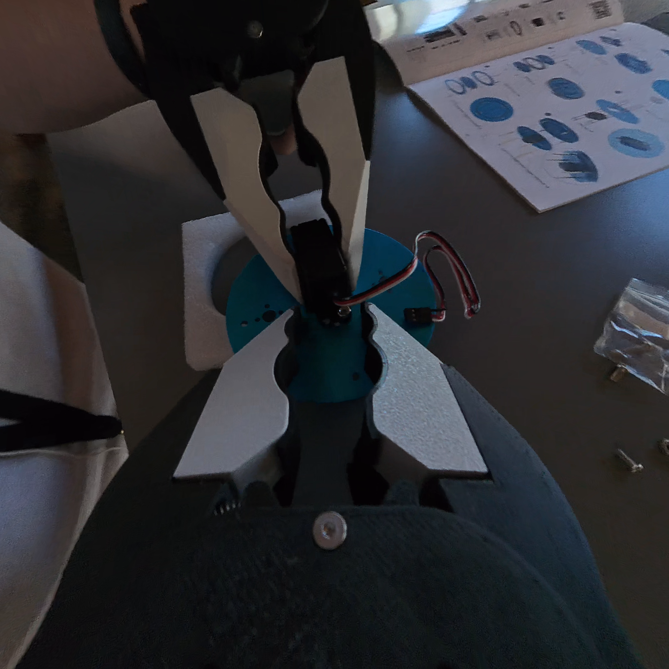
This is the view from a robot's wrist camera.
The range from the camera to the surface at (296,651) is 3.8 cm.
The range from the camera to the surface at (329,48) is 11.8 cm.
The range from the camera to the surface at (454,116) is 26.8 cm.
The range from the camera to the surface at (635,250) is 19.0 cm.
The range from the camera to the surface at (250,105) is 12.0 cm.
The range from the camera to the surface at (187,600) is 4.2 cm.
